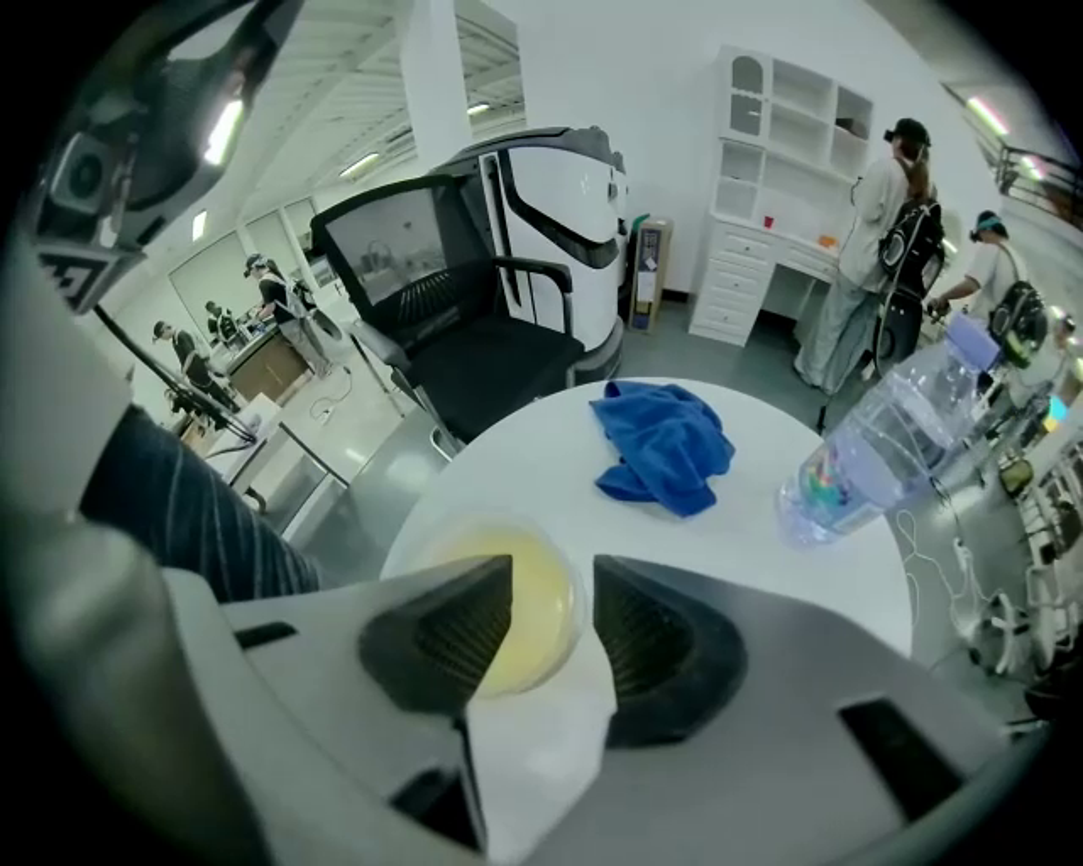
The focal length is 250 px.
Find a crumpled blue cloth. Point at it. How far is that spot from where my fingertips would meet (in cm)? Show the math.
Where the fingertips would meet: at (536, 549), depth: about 10.7 cm
Crumpled blue cloth: at (664, 445), depth: about 18.8 cm
Ahead = object depth - fingertip depth = 18.8 - 10.7 = 8.1 cm
Right of the fingertips: about 9.4 cm
Down from the fingertips: about -4.0 cm
Straight-line distance = sqrt(ahead^2 + right^2 + down^2) = sqrt(8.1^2 + 9.4^2 + (-4.0)^2) = 13.0 cm
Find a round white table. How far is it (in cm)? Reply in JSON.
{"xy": [542, 459], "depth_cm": 23.6}
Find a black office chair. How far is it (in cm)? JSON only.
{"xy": [493, 306], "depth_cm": 91.8}
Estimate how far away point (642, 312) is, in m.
1.46
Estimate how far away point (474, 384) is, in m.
0.67
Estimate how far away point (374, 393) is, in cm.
177.4
